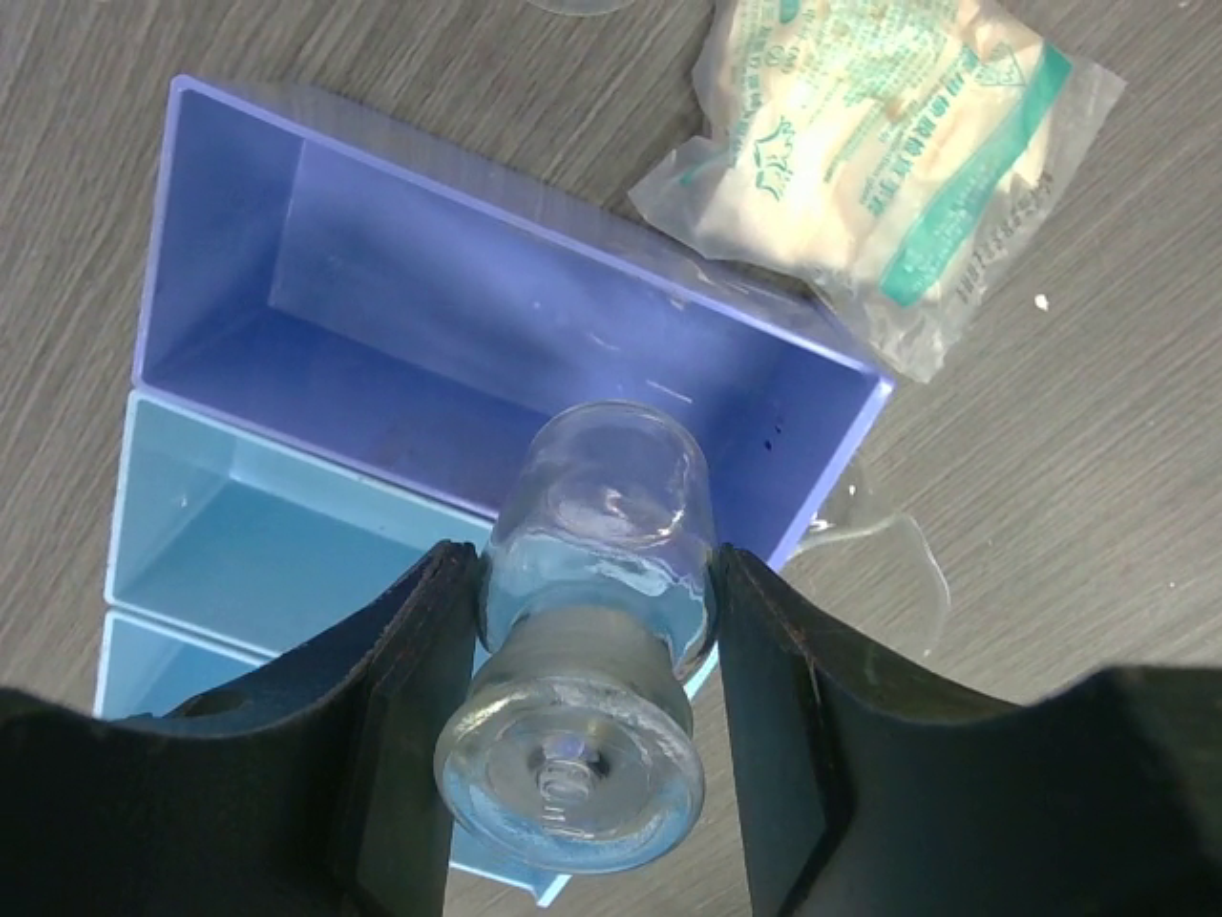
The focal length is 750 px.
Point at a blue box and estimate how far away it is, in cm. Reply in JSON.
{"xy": [371, 297], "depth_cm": 24.0}
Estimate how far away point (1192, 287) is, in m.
0.231
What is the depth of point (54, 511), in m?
0.288
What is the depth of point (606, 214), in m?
0.215
